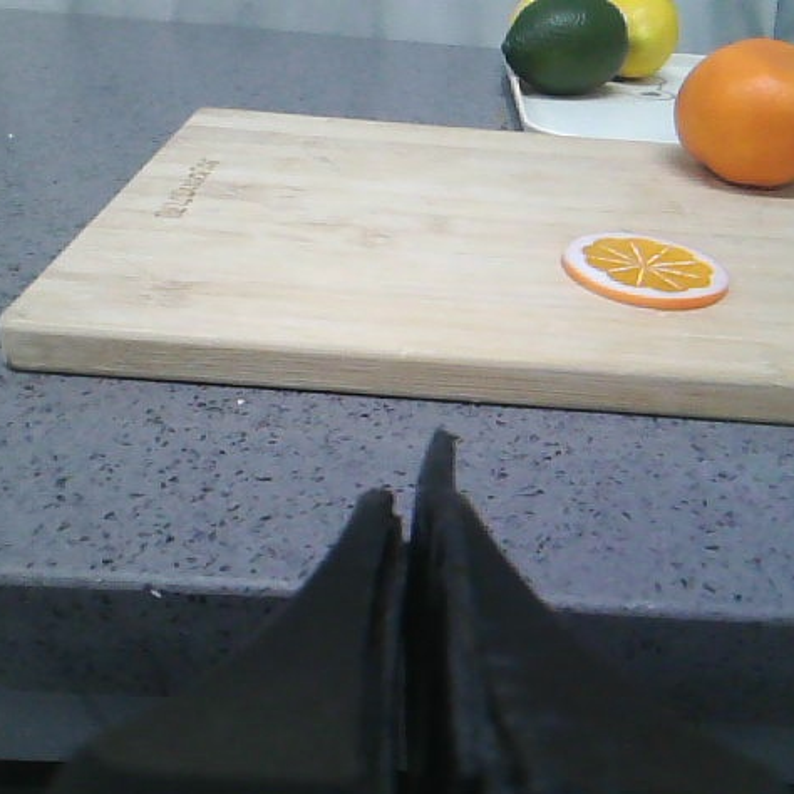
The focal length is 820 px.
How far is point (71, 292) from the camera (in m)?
0.257
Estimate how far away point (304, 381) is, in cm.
24.7
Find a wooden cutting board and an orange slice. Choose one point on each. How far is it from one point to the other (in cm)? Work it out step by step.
Wooden cutting board: pixel (283, 250), depth ≈ 29.6 cm
Orange slice: pixel (634, 268), depth ≈ 29.3 cm
Gap in the image plane ≈ 12.5 cm
Depth gap = 29.6 - 29.3 = 0.3 cm
Straight-line distance = sqrt(gap in the image plane^2 + depth gap^2) = sqrt(12.5^2 + 0.3^2) = 12.5 cm
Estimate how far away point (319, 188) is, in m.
0.351
